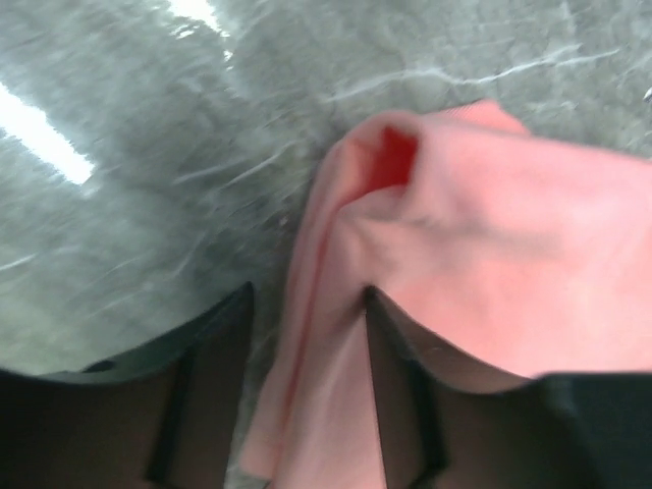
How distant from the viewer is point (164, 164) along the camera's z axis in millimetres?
125

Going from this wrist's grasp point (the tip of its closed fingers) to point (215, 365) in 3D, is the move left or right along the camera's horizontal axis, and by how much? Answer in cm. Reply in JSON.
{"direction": "left", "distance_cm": 2.0}

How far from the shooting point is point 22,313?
0.419 ft

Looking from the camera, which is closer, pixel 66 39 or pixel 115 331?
pixel 66 39

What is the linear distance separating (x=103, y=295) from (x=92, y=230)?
2.4 centimetres

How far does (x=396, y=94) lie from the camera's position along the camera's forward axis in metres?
0.141

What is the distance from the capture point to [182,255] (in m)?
0.138

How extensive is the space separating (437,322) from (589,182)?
0.089 metres

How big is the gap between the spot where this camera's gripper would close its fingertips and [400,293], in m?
0.038

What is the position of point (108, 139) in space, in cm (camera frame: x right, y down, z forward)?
(-6.4, -3.2, 11.7)

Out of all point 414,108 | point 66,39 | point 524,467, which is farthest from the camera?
point 414,108

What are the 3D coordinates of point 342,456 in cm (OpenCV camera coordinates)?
(0.8, 9.3, 17.6)

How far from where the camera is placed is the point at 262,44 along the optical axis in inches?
4.75

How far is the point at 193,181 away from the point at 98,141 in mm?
29

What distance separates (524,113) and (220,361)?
0.493 feet

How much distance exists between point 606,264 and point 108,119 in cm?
22.6

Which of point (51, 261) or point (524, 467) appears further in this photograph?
point (51, 261)

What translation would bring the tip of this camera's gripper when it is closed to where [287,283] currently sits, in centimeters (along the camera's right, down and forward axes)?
(-0.8, -0.3, 0.6)

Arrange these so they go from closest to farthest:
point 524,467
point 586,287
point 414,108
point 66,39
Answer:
point 524,467, point 66,39, point 414,108, point 586,287

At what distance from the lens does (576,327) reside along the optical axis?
0.214m

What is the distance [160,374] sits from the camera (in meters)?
0.068

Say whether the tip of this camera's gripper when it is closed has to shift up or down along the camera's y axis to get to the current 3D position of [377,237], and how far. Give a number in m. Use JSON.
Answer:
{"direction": "up", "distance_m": 0.021}

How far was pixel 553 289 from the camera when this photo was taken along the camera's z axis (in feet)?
0.636

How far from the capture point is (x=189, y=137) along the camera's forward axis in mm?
124

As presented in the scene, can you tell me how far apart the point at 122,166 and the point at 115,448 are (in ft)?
0.292

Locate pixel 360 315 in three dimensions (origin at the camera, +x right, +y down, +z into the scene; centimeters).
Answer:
(1.3, 2.6, 15.1)

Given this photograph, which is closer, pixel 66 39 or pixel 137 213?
pixel 66 39
